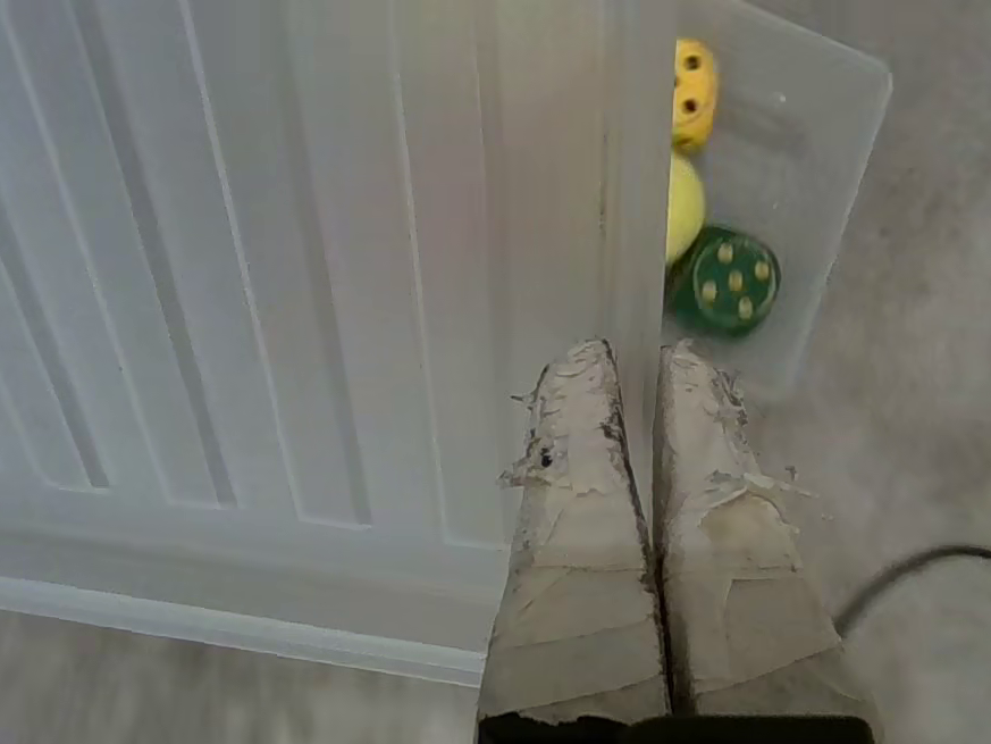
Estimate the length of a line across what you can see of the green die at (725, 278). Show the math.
True size: about 6.1 cm
Endpoints: (704, 329), (745, 234)
Size in pixels = sqrt((745 - 704)^2 + (329 - 234)^2) = 103 px
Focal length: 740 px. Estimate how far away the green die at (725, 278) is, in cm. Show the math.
Depth = focal length * true size / size in pixels = 740 * 6.1 / 103 = 43.8 cm
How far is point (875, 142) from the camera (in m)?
0.47
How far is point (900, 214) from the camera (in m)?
0.47
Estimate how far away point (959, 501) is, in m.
0.49
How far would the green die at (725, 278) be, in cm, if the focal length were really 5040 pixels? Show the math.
Depth = focal length * true size / size in pixels = 5040 * 6.1 / 103 = 298.5 cm
